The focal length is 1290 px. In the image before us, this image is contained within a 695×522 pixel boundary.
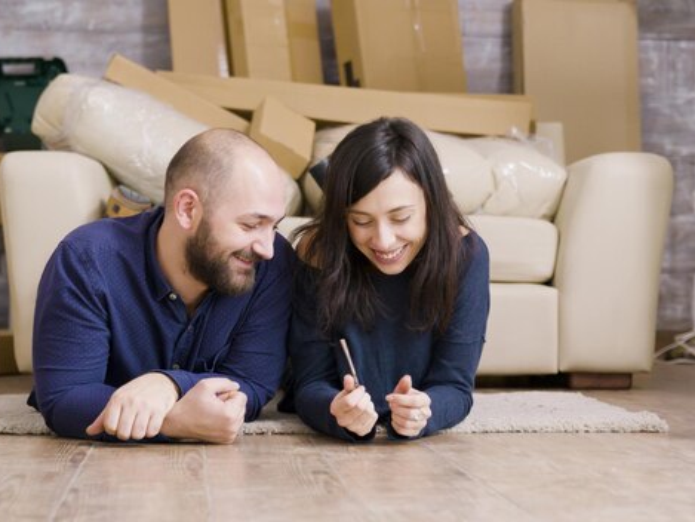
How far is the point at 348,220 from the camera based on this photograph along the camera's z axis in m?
2.16

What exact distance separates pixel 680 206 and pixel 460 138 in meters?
1.26

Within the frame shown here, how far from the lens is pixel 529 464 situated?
1.89 metres

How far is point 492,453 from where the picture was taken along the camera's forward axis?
2021 millimetres

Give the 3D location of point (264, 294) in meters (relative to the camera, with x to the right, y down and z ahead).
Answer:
(-0.14, 0.06, 2.25)

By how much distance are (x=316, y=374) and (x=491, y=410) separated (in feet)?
1.52

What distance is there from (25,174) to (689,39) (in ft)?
8.38

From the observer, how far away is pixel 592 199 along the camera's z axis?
126 inches

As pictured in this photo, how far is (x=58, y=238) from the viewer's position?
302 cm

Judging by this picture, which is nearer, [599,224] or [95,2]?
[599,224]

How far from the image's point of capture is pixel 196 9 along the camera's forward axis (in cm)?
420

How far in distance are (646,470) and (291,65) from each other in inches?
102

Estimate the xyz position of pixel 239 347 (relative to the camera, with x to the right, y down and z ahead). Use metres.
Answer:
(-0.19, 0.15, 2.24)

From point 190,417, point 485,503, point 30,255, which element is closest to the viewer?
point 485,503

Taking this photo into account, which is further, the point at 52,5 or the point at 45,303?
the point at 52,5

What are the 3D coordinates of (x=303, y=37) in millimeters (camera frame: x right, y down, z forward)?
(-146, -734, 4248)

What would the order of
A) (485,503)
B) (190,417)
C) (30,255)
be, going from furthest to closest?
(30,255) → (190,417) → (485,503)

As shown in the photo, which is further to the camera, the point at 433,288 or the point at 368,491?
the point at 433,288

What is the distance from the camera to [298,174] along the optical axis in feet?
11.3

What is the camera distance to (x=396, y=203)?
2.11m

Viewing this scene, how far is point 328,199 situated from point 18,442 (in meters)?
0.65

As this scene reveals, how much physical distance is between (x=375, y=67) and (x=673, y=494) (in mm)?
2665

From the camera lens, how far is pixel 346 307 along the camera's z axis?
220 cm
